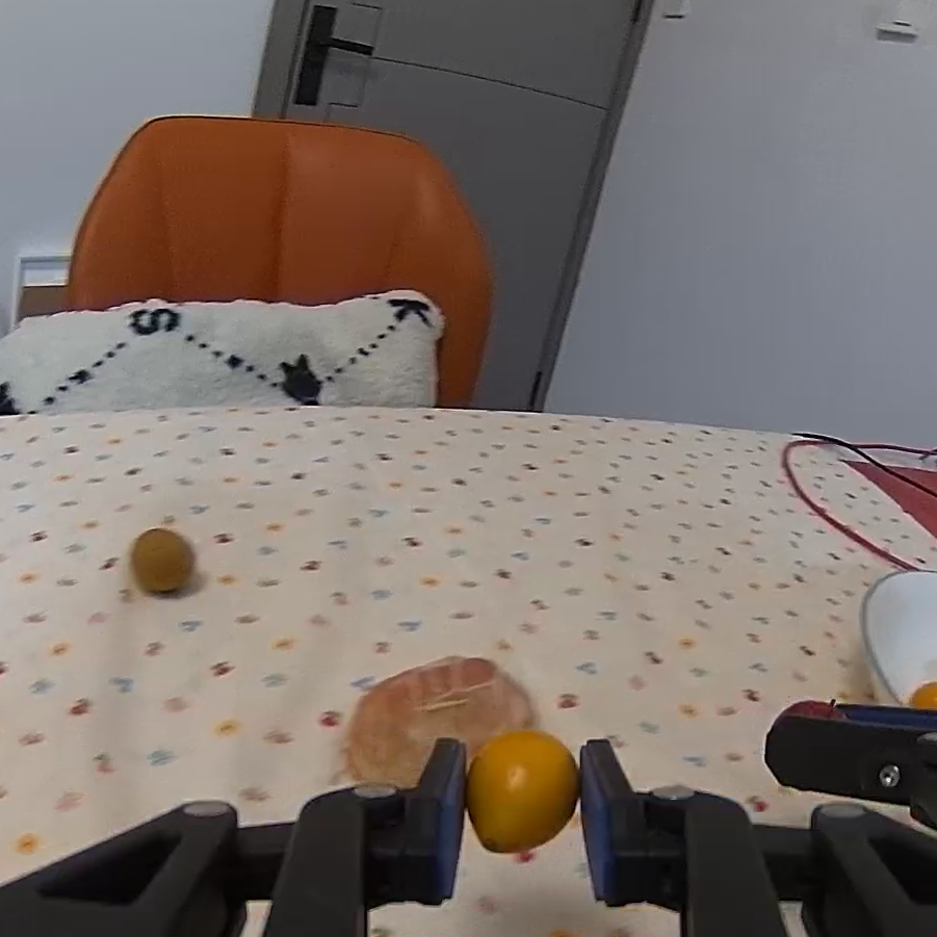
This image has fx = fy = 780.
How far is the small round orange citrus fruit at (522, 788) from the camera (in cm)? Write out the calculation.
True size ≈ 2.3 cm
Opposite edges: (522, 730), (522, 851)
Size in pixels = 851 - 730 = 121 px
Depth = focal length × true size / size in pixels = 780 × 2.3 / 121 = 14.8 cm
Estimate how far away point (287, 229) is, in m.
0.791
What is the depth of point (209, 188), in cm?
71.3
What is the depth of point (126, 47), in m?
1.183
